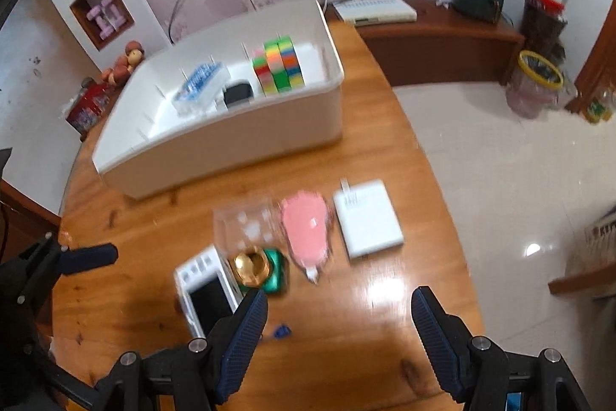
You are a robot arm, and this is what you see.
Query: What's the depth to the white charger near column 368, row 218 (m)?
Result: 0.200 meters.
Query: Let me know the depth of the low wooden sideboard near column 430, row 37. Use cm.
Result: 84.4 centimeters.
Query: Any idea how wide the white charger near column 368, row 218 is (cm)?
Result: 4.4 centimeters.
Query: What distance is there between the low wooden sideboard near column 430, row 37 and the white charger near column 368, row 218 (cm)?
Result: 106.2 centimeters.
